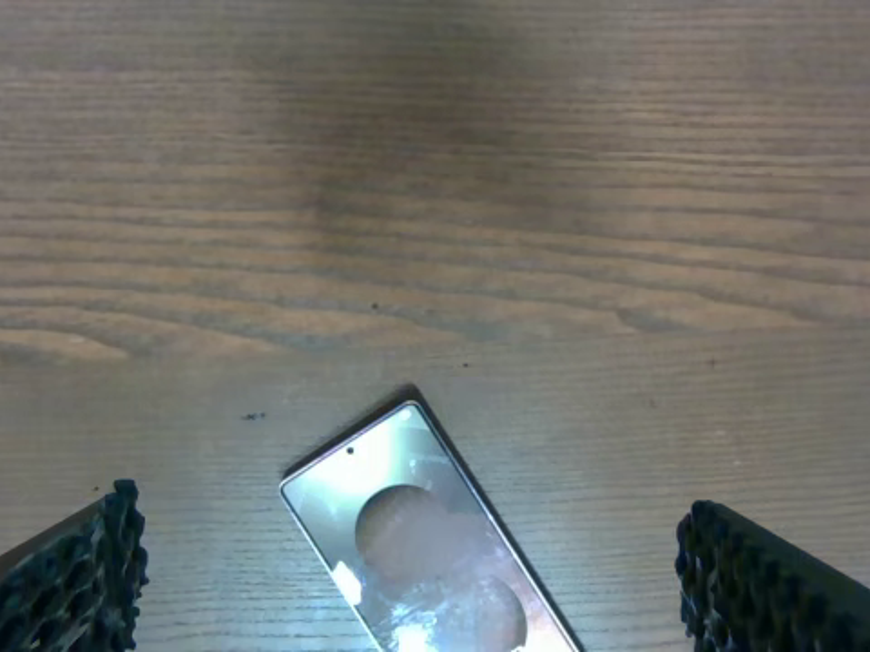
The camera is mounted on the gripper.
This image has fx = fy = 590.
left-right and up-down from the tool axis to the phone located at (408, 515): left 0.9 cm; down 12.8 cm
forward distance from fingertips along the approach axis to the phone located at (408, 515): 13.8 cm
